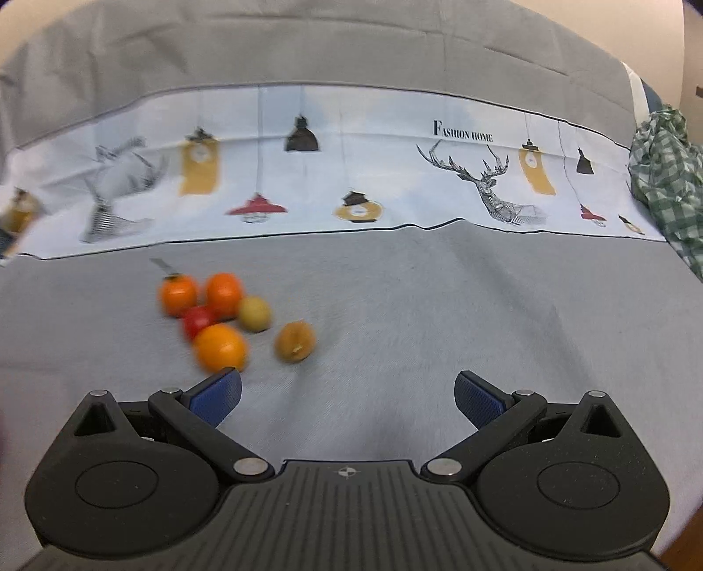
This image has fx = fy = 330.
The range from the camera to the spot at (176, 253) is 34 cm.
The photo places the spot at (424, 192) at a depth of 48 cm.
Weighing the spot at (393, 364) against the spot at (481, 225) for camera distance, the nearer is the spot at (393, 364).
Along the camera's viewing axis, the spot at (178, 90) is 39 cm out.
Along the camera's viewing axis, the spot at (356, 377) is 23 cm out.
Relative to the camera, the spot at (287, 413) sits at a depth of 20 cm.
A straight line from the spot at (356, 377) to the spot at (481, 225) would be 32 cm long.
